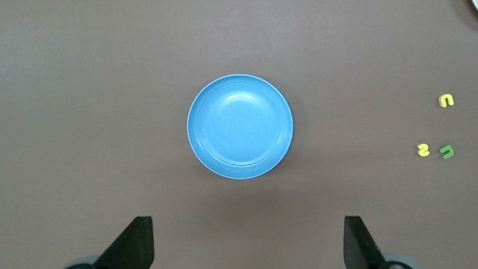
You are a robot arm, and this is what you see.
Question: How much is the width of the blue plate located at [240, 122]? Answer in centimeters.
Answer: approx. 19.6 cm

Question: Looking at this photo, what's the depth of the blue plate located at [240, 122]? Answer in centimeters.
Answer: approx. 62.2 cm

